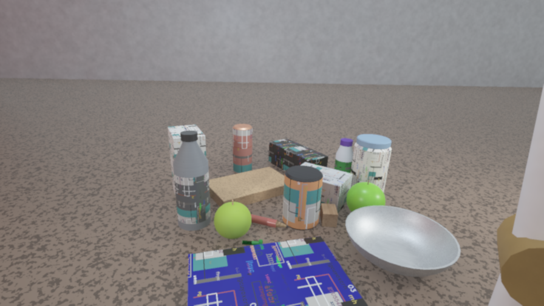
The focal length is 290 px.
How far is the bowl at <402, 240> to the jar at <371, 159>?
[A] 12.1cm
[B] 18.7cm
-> B
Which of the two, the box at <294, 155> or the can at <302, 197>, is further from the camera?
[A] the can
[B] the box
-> B
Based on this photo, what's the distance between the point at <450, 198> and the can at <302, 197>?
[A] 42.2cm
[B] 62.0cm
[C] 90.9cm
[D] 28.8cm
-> A
